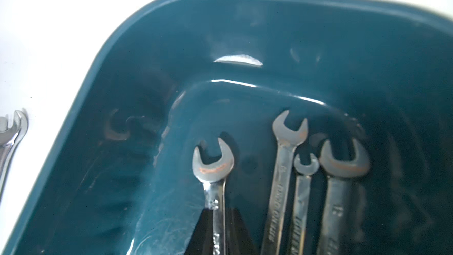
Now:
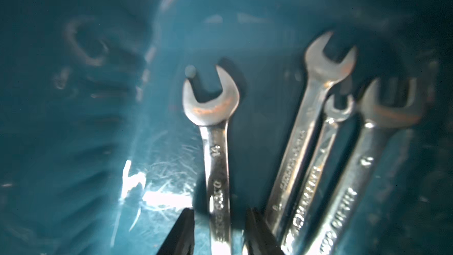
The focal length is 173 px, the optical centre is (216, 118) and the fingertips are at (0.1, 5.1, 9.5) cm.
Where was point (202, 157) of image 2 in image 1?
[201, 212]
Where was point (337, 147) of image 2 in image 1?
[312, 198]
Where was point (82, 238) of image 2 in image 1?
out of view
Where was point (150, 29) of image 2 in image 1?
[166, 117]
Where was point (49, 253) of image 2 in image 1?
out of view
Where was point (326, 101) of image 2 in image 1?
[294, 159]
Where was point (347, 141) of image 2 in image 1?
[319, 192]
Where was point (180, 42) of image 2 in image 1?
[186, 123]
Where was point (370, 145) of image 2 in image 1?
[337, 194]
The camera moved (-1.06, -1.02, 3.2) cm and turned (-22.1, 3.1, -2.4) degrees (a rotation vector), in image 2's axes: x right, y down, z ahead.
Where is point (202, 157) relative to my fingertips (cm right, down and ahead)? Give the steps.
In image 1: (201, 212)
Lens distortion: small, but non-square pixels can throw off triangulation
Estimated depth ≈ 9.9 cm
Right of the camera = (x - centre x) × depth / focal length = (202 - 216) × 9.9 / 173 = -0.8 cm
Down from the camera = (y - centre y) × depth / focal length = (157 - 118) × 9.9 / 173 = 2.2 cm
From the fingertips = (right, down, depth) - fingertips = (-0.8, 2.2, 9.9) - (0.1, 5.1, 9.5) = (-0.9, -2.9, 0.4) cm
Is that point where the fingertips would close? no
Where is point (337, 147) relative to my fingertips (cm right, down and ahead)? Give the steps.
In image 1: (312, 198)
Lens distortion: small
Without the rotation = (312, 198) rotated by (22.1, -3.1, 2.4) degrees = (290, 128)
Shift in x = 290 - 337 = -47 px
Pixels from centre = 290 - 216 = 74 px
Depth = (focal length × move right - pixels from centre × move ahead) / shift = (173 × (-1.06) - 74 × 3.2) / (-47) = (-183.38 - 236.8) / (-47) = -420.18 / (-47) = 8.9 cm
Right of the camera = (x - centre x) × depth / focal length = (337 - 216) × 8.9 / 173 = 6.2 cm
Down from the camera = (y - centre y) × depth / focal length = (147 - 118) × 8.9 / 173 = 1.5 cm
From the fingertips = (right, down, depth) - fingertips = (6.2, 1.5, 8.9) - (0.1, 5.1, 9.5) = (6.1, -3.6, -0.6) cm
Is that point where the fingertips would close? no
